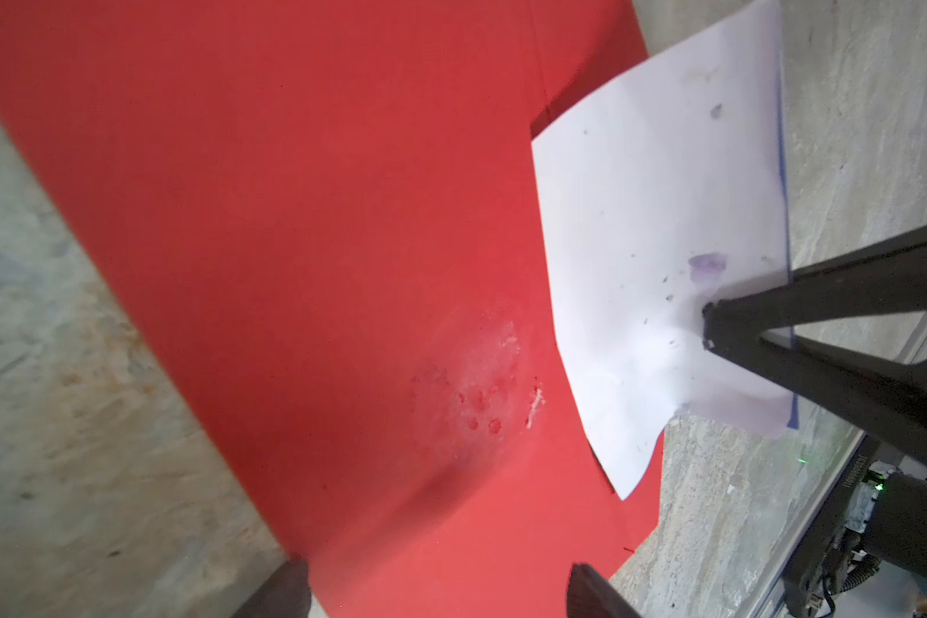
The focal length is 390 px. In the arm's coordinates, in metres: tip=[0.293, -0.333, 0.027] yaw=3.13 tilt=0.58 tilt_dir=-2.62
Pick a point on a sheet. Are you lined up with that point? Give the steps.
Sheet: pixel (658, 162)
Where the gripper would land: (404, 539)
Error right in the picture ≈ 0.081 m
Error up in the picture ≈ 0.101 m
Picture right, in the arm's axes = (cos(yaw), sin(yaw)) = (cos(3.13), sin(3.13)) = (-1.000, 0.012)
Picture up, in the arm's axes = (-sin(yaw), cos(yaw)) = (-0.012, -1.000)
Move = error right · picture right + error up · picture up = 0.081 · (-1.000, 0.012) + 0.101 · (-0.012, -1.000) = (-0.082, -0.100) m
New position = tip + move = (0.293, -0.333) + (-0.082, -0.100) = (0.211, -0.433) m
Length of the move = √((-0.082)² + (-0.100)²) = 0.129 m
Lined up (within 0.02 m)? 0.129 ≥ 0.02, so no
